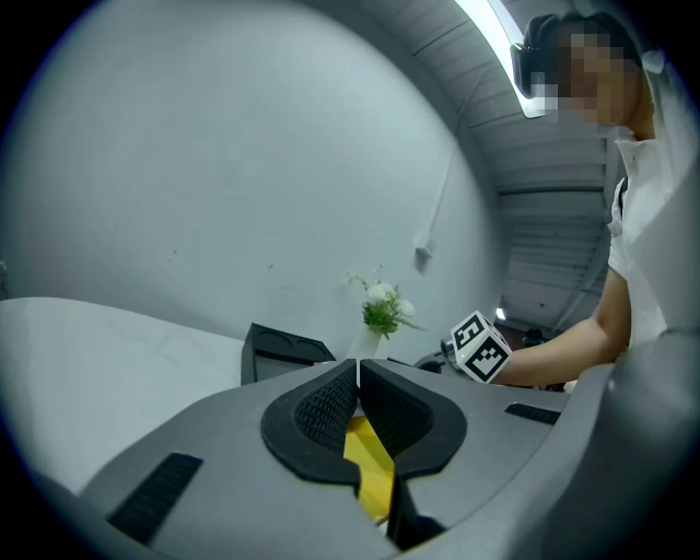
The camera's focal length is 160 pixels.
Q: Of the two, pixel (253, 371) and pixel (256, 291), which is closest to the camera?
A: pixel (253, 371)
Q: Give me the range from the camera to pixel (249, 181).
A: 35.3 cm
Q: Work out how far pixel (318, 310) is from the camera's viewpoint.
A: 50.9 cm
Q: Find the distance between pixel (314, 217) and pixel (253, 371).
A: 40.9 cm
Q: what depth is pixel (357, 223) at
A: 53.3 cm
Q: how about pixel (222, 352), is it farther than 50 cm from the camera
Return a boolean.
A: false
